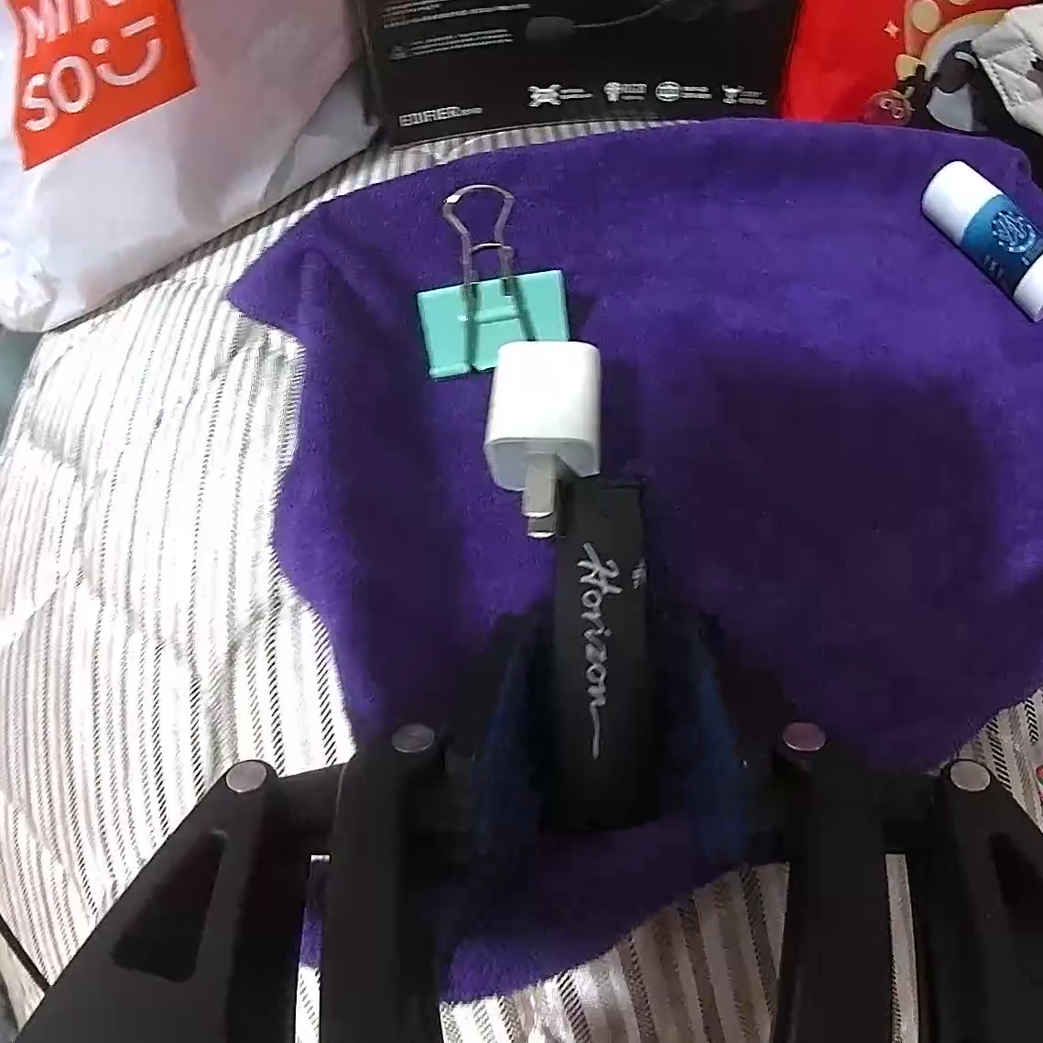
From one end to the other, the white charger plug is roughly 1.9 in.
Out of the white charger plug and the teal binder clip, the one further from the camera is the teal binder clip.
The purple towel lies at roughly 5.7 in from the camera.
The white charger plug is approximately 1.0 in in width.
